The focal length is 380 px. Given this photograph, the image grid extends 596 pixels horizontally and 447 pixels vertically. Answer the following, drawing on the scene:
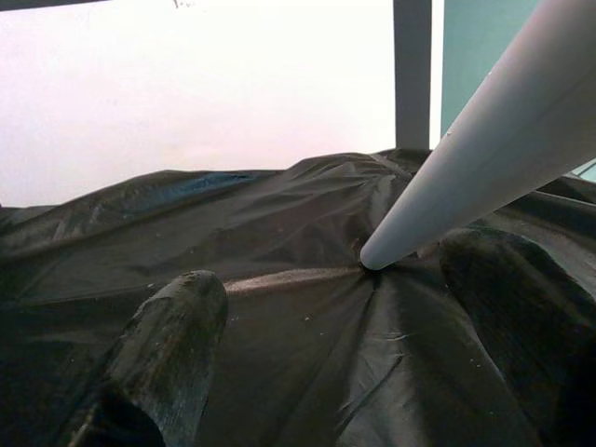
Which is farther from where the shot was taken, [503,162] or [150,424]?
[503,162]

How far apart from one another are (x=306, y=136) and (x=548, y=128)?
0.487 meters

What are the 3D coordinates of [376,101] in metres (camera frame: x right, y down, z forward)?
(0.114, -0.175, 0.552)

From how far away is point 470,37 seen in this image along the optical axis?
520 millimetres

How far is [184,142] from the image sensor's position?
584 mm

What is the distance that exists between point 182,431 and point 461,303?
0.070 meters

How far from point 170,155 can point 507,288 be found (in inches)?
22.91

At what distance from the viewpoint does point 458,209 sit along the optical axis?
11.2cm

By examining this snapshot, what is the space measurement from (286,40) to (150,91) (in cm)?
21.5

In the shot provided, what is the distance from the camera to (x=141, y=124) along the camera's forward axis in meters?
0.577

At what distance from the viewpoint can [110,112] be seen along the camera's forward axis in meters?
0.573

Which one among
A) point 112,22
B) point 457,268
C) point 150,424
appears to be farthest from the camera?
point 112,22

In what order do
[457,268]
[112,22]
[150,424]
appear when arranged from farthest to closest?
[112,22]
[457,268]
[150,424]

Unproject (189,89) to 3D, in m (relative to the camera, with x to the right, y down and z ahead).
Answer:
(-0.162, -0.193, 0.555)

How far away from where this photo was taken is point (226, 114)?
56.5 centimetres

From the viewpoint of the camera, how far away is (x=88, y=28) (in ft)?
1.748

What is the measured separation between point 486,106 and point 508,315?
0.061 meters

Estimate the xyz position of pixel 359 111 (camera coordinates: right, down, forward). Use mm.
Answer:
(90, -161, 557)

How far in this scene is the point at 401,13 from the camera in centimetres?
51.0

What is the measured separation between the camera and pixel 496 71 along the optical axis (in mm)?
106

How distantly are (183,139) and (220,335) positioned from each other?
1.759ft

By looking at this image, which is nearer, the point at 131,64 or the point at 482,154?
the point at 482,154
